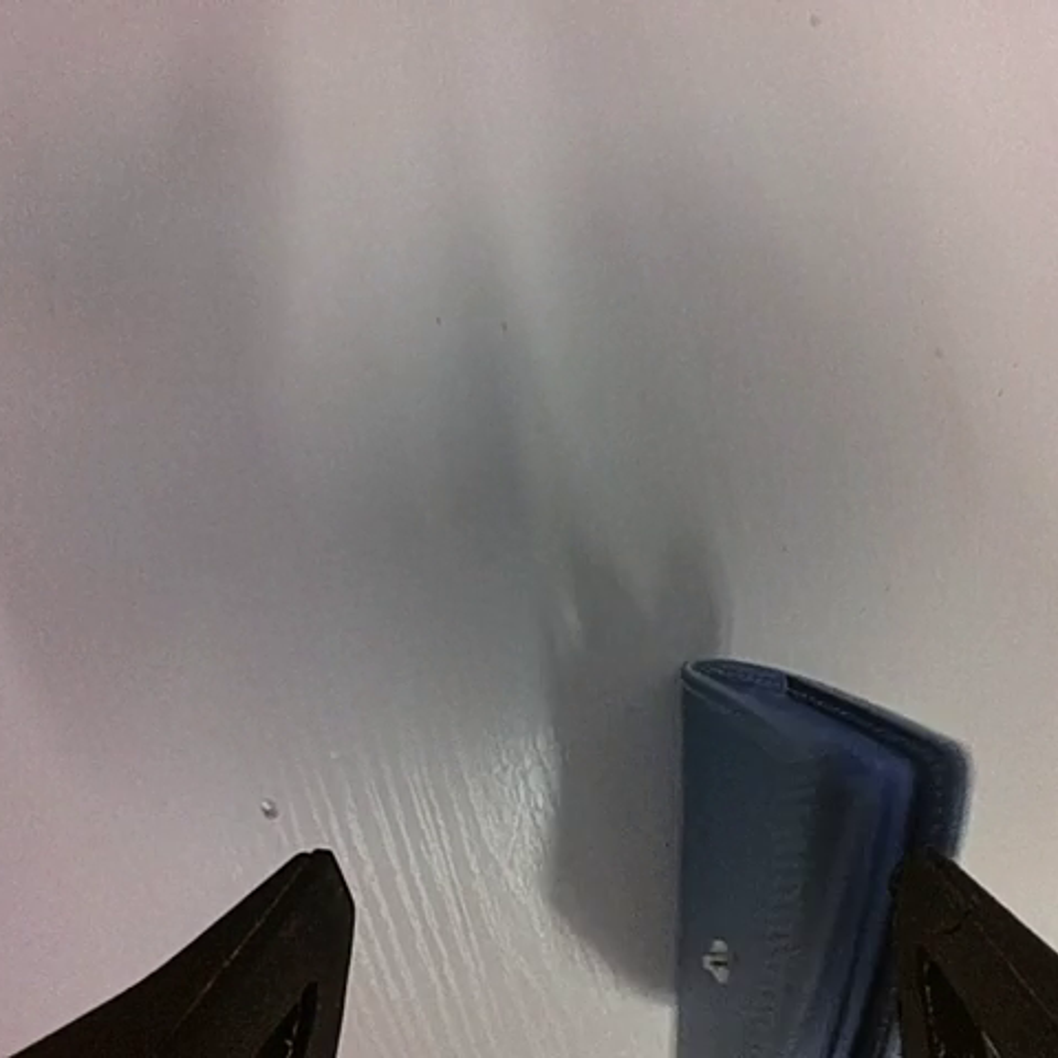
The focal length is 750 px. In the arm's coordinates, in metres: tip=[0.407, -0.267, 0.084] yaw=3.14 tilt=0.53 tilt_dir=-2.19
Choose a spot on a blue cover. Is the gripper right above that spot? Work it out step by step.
Blue cover: at (812, 787)
Going straight down, the gripper lands at: (514, 748)
Error right in the image: about 0.039 m
Error up in the image: about 0.007 m, ignoring height (the point only appears below the landing spot because of the viewpoint)
Image right, in the arm's axes = (cos(yaw), sin(yaw)) = (cos(3.14), sin(3.14)) = (-1.000, 0.002)
Image up, in the arm's axes = (-sin(yaw), cos(yaw)) = (-0.002, -1.000)
Move = error right * image right + error up * image up = 0.039 * (-1.000, 0.002) + 0.007 * (-0.002, -1.000) = (-0.039, -0.007) m
Goal = tip + move = (0.407, -0.267) + (-0.039, -0.007) = (0.368, -0.274) m
Length of the move = sqrt((-0.039)^2 + (-0.007)^2) = 0.040 m
Lined up (within 0.02 m)? 0.040 >= 0.02, so no
